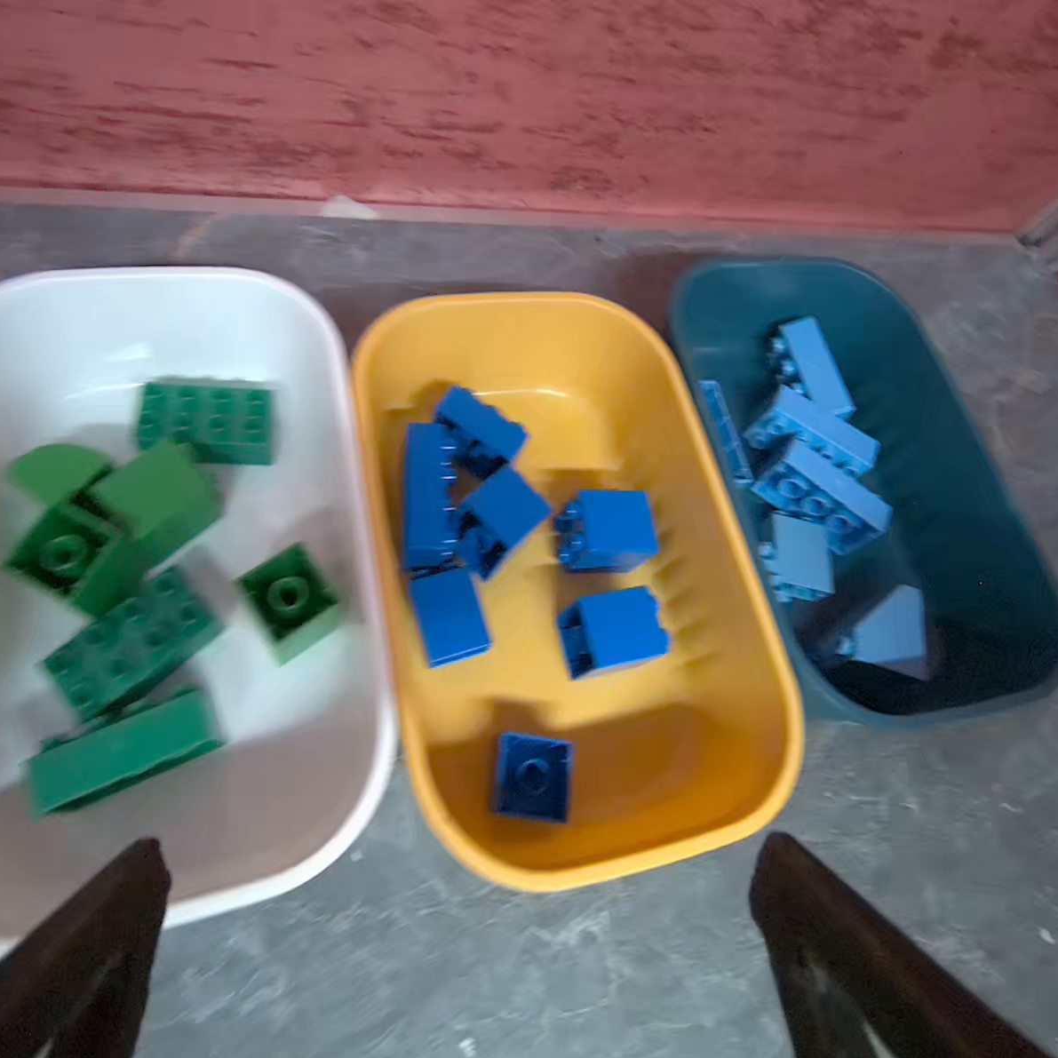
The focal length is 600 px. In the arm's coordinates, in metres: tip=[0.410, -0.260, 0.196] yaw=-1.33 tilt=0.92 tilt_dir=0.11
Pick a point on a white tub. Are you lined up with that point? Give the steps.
White tub: pixel (76, 313)
Spot straight below the gripper: (380, 849)
Offset right in the image ~ -0.150 m
Offset up in the image ~ 0.206 m
Image right, in the arm's axes = (cos(yaw), sin(yaw)) = (cos(-1.33), sin(-1.33)) = (0.238, -0.971)
Image up, in the arm's axes = (-sin(yaw), cos(yaw)) = (0.971, 0.238)
Move = offset right * image right + offset up * image up = -0.150 * (0.238, -0.971) + 0.206 * (0.971, 0.238) = (0.164, 0.195) m
New position = tip + move = (0.410, -0.260) + (0.164, 0.195) = (0.574, -0.065) m
Distance to move = sqrt(0.164**2 + 0.195**2) = 0.255 m
Lined up (within 0.02 m)? 0.255 >= 0.02, so no
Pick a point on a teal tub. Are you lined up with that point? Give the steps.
Teal tub: pixel (978, 517)
Spot straight below the gripper: (380, 849)
Offset right in the image ~ 0.310 m
Offset up in the image ~ 0.148 m
Image right, in the arm's axes = (cos(yaw), sin(yaw)) = (cos(-1.33), sin(-1.33)) = (0.238, -0.971)
Image up, in the arm's axes = (-sin(yaw), cos(yaw)) = (0.971, 0.238)
Move = offset right * image right + offset up * image up = 0.310 * (0.238, -0.971) + 0.148 * (0.971, 0.238) = (0.217, -0.266) m
New position = tip + move = (0.410, -0.260) + (0.217, -0.266) = (0.627, -0.526) m
Distance to move = sqrt(0.217**2 + (-0.266)**2) = 0.343 m
Lined up (within 0.02 m)? 0.343 >= 0.02, so no
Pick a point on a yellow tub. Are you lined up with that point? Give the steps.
Yellow tub: pixel (583, 353)
Spot straight below the gripper: (380, 849)
Offset right in the image ~ 0.098 m
Offset up in the image ~ 0.231 m
Image right, in the arm's axes = (cos(yaw), sin(yaw)) = (cos(-1.33), sin(-1.33)) = (0.238, -0.971)
Image up, in the arm's axes = (-sin(yaw), cos(yaw)) = (0.971, 0.238)
Move = offset right * image right + offset up * image up = 0.098 * (0.238, -0.971) + 0.231 * (0.971, 0.238) = (0.248, -0.040) m
New position = tip + move = (0.410, -0.260) + (0.248, -0.040) = (0.658, -0.300) m
Distance to move = sqrt(0.248**2 + (-0.040)**2) = 0.251 m
Lined up (within 0.02 m)? 0.251 >= 0.02, so no
